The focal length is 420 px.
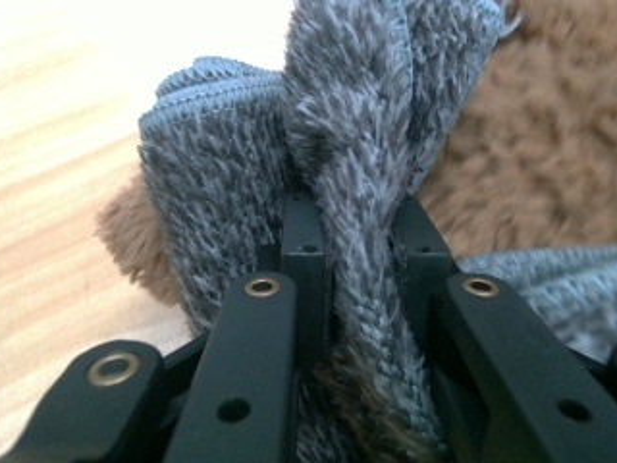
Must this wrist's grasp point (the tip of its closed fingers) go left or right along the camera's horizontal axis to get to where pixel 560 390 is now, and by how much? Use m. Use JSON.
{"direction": "right", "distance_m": 0.023}

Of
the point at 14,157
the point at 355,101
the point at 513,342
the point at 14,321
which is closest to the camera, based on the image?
the point at 513,342

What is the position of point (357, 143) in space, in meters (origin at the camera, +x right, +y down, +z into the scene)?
(0.011, -0.019, 0.089)

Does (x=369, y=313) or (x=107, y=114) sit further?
(x=107, y=114)

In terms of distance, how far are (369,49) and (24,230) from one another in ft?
0.645

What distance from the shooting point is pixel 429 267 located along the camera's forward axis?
8.1cm

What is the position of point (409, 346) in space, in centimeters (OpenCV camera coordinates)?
(1.9, 2.2, 7.9)

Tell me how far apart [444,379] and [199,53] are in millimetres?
254

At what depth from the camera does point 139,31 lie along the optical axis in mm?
274

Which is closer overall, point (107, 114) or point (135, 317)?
point (135, 317)

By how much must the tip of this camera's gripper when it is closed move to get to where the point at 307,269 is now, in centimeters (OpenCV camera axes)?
(-0.8, 1.2, -2.5)

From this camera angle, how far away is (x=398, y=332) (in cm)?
7.9

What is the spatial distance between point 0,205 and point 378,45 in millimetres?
213

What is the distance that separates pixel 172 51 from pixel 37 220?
0.131 m

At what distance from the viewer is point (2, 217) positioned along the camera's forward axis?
0.695 ft

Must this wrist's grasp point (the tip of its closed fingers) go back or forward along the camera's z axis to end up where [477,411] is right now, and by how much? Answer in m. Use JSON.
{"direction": "back", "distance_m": 0.043}

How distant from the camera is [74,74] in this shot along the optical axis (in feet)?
0.842

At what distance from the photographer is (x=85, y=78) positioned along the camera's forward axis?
25.5cm

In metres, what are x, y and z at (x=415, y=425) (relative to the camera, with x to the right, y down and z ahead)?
(0.019, 0.034, 0.073)

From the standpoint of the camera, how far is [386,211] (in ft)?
0.288

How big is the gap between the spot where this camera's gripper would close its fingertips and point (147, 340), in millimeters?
120

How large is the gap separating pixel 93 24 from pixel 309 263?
0.280 m

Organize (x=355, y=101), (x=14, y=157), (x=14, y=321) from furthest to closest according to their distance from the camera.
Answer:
(x=14, y=157) > (x=14, y=321) > (x=355, y=101)

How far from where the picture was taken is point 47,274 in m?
0.198

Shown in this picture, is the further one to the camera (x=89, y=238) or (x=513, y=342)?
(x=89, y=238)

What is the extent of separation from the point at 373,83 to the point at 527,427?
7.0cm

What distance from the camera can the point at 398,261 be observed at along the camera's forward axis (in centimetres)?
8.5
